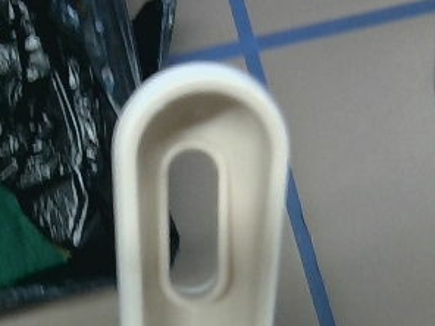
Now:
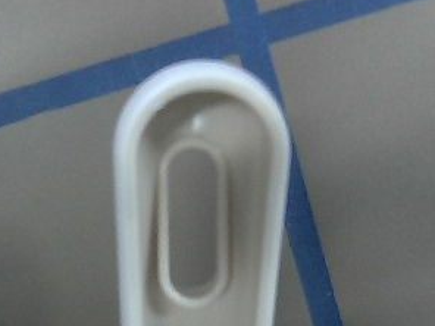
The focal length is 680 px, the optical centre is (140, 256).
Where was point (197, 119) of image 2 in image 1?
moved
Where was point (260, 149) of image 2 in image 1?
moved
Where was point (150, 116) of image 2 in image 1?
moved
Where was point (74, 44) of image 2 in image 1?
out of view
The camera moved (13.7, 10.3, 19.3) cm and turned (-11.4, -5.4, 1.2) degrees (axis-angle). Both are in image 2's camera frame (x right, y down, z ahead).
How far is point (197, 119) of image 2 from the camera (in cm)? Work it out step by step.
Match in image 1: it moved, so can't triangulate
Estimated depth: about 13.5 cm
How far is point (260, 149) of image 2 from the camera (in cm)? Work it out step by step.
Match in image 1: it moved, so can't triangulate
Estimated depth: about 13.1 cm
